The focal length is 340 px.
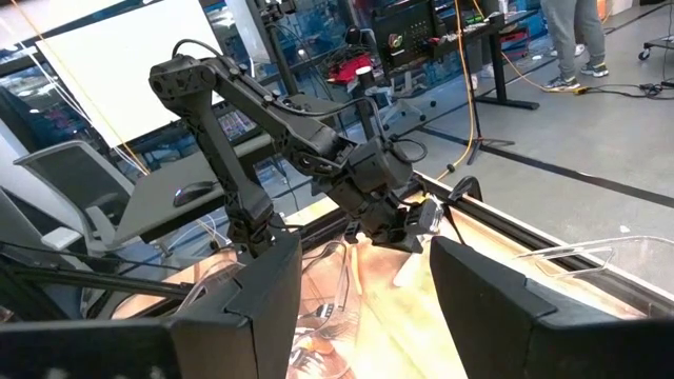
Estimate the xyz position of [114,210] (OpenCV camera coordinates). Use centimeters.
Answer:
(-132.5, 12.2, 195.6)

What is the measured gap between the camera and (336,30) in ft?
11.727

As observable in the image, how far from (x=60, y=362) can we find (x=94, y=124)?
340.9 centimetres

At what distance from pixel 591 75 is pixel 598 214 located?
7.031ft

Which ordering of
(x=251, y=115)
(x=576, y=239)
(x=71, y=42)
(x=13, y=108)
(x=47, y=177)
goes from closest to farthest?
(x=251, y=115), (x=576, y=239), (x=47, y=177), (x=71, y=42), (x=13, y=108)

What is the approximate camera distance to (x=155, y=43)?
2733mm

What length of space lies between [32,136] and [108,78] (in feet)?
2.980

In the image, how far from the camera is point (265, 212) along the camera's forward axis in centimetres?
65.4

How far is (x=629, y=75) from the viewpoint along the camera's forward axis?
293.0 centimetres

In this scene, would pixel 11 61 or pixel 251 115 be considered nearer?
pixel 251 115

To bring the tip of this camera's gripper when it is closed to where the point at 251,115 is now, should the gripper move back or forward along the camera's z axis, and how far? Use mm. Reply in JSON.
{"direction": "forward", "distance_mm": 391}

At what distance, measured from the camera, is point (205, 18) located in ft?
9.213

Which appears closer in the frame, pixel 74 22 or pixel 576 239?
pixel 576 239

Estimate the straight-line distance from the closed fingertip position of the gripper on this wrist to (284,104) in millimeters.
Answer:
434

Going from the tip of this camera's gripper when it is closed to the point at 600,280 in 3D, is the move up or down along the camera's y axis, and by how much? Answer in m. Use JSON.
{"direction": "down", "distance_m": 0.098}

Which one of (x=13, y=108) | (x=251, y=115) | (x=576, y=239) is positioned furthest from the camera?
(x=13, y=108)

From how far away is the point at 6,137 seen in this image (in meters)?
2.591

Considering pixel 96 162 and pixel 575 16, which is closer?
pixel 96 162

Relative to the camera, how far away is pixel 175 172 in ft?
4.388

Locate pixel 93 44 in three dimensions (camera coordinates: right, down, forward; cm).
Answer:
(-193.2, -111.3, 260.5)

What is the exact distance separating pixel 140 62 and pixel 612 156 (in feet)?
11.312

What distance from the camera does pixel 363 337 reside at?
0.486 meters

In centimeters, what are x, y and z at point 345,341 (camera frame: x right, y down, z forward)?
(0.4, 21.8, 48.6)

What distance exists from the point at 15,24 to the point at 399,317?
364.7 cm

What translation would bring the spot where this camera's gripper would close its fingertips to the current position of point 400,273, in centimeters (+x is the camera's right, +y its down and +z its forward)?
(8.5, 12.2, 46.0)

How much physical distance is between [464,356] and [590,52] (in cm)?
389.5

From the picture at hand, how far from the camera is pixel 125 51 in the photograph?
2678 millimetres
